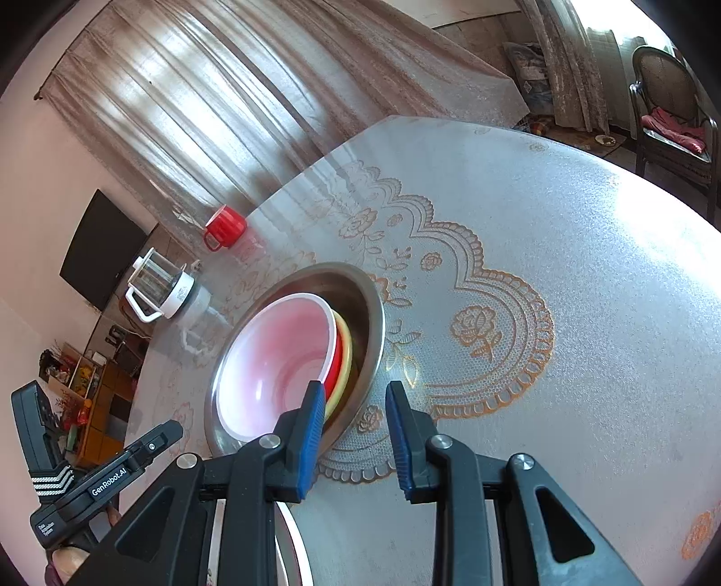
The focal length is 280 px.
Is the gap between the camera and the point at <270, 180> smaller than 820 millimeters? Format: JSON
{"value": false}

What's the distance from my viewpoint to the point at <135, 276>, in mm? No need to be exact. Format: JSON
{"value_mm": 532}

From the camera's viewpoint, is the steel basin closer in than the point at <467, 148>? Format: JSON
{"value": true}

